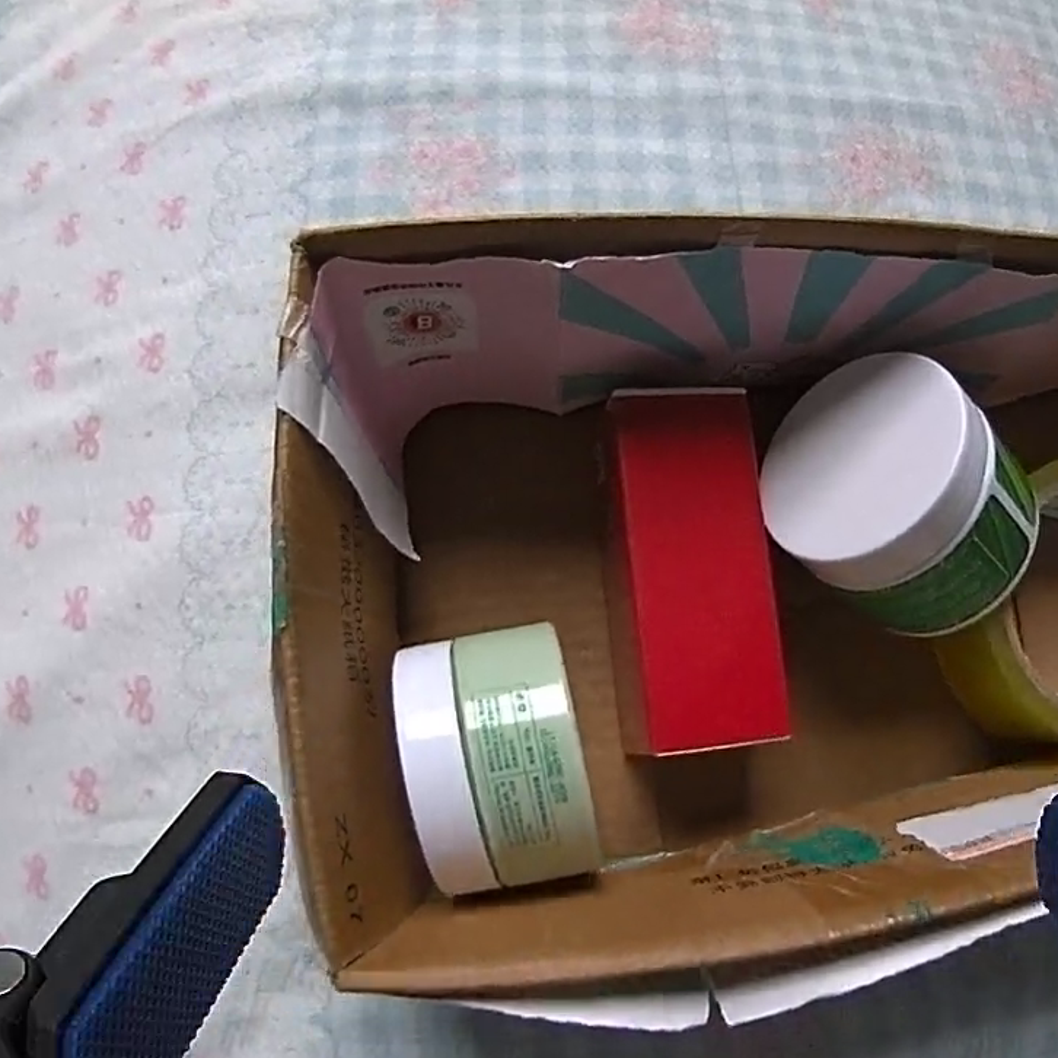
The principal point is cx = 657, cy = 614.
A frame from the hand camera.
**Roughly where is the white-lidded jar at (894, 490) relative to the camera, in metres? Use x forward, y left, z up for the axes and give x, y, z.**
0.227, -0.059, 0.012

